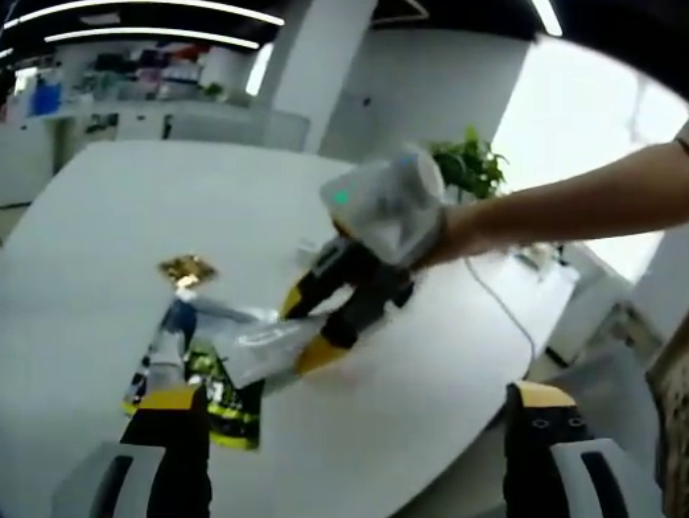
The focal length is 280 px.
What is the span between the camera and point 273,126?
5.840ft

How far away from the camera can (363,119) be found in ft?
10.252

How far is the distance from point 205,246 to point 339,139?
11.309 feet

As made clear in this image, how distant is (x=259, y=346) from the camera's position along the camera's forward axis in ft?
0.743

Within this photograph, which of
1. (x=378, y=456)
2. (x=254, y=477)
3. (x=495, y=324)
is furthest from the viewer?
(x=495, y=324)

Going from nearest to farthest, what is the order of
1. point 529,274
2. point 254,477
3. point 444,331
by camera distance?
point 254,477 → point 444,331 → point 529,274

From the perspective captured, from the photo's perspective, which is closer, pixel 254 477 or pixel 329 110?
pixel 254 477

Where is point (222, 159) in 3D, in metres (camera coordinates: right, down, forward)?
(-0.378, -0.311, 0.773)

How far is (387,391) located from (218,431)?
165 mm

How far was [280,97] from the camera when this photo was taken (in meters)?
2.338

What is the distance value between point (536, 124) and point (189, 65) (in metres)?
5.146

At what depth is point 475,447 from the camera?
21.4 cm

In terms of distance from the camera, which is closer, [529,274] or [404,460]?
[404,460]

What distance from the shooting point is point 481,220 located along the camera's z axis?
0.672 ft

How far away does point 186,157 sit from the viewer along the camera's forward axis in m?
0.697

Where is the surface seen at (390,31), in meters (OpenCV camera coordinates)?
(0.559, -2.891, 2.647)

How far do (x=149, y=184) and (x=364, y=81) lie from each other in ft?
11.036

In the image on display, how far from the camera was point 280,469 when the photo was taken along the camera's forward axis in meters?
0.158

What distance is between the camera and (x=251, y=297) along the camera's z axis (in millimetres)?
313

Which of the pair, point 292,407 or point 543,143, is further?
point 543,143

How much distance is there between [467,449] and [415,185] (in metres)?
0.250

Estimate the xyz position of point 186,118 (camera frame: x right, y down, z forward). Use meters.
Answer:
(-0.687, -0.618, 0.970)

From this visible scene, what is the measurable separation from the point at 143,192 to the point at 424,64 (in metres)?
3.094
